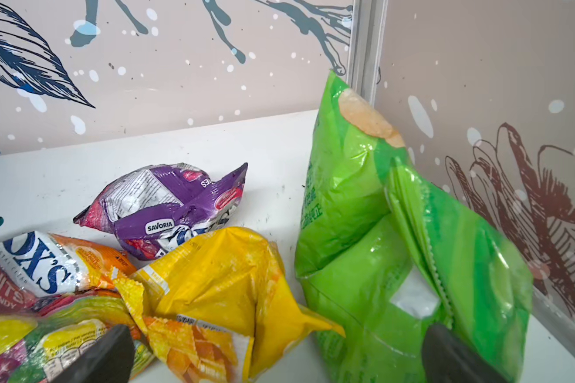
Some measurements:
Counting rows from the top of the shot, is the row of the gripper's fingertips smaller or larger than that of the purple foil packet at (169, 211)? The row number is larger for the gripper's fingertips.
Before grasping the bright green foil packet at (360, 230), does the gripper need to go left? No.
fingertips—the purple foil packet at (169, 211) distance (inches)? Measured at the fingertips, my distance to the purple foil packet at (169, 211) is 7in.
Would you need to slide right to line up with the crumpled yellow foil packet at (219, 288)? No.
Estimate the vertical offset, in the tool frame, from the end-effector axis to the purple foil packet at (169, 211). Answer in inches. For the arm to point straight at the purple foil packet at (169, 211), its up/down shift in the gripper's frame is 2in down.
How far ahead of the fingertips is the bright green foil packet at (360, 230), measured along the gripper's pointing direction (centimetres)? Looking down the gripper's axis, the fingertips are behind the bright green foil packet at (360, 230) by 8cm.
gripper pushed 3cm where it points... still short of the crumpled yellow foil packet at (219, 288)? Yes.
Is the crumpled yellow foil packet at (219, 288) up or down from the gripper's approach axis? In gripper coordinates, the vertical direction toward the crumpled yellow foil packet at (219, 288) is down.
